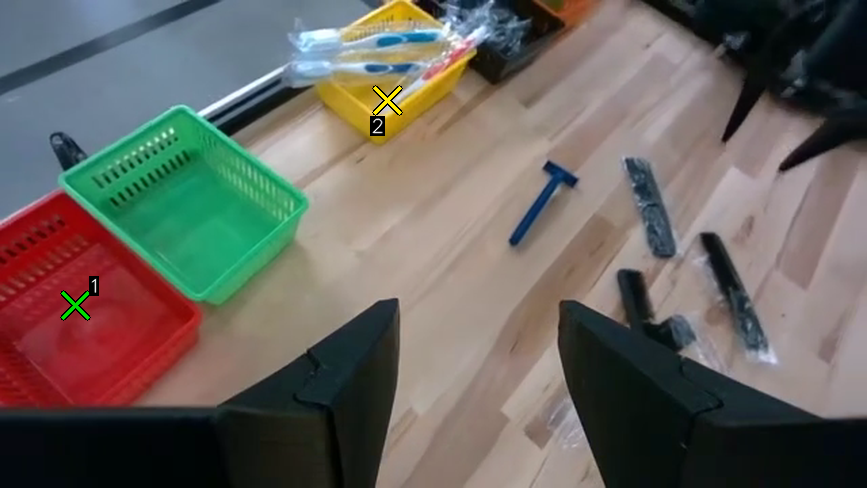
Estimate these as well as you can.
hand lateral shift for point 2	0.064 metres to the left
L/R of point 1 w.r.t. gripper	Left
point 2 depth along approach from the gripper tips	0.387 metres
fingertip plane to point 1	0.206 metres
